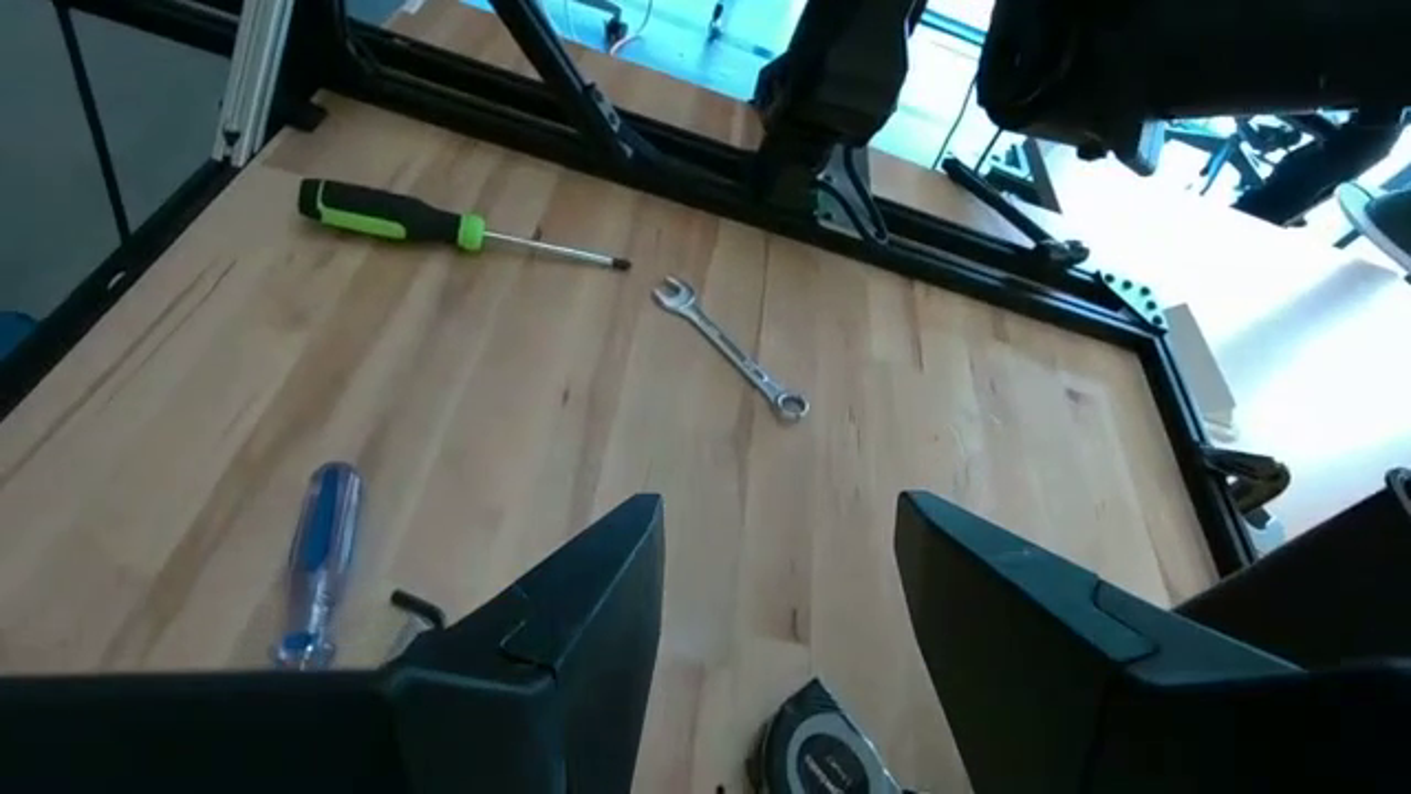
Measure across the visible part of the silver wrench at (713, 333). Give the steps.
Actual size ≈ 13.9 cm
Edges: (662, 283), (799, 418)
Size in the image = √((799 - 662)² + (418 - 283)²) = 192 px
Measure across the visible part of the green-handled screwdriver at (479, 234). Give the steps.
Actual size ≈ 21.0 cm
Edges: (300, 196), (630, 266)
Size in the image = √((630 - 300)² + (266 - 196)²) = 337 px
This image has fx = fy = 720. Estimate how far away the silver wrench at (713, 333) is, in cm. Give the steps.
Distance = focal length · actual size / size in the image = 720 · 13.9 / 192 = 52.1 cm
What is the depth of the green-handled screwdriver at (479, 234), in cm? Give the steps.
Distance = focal length · actual size / size in the image = 720 · 21.0 / 337 = 44.9 cm
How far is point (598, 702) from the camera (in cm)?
7.1
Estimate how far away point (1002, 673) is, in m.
0.07
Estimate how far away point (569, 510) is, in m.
0.39
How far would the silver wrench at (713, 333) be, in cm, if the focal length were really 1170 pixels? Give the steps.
Distance = focal length · actual size / size in the image = 1170 · 13.9 / 192 = 84.7 cm
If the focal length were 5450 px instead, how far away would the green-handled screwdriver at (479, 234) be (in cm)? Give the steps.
Distance = focal length · actual size / size in the image = 5450 · 21.0 / 337 = 339.6 cm
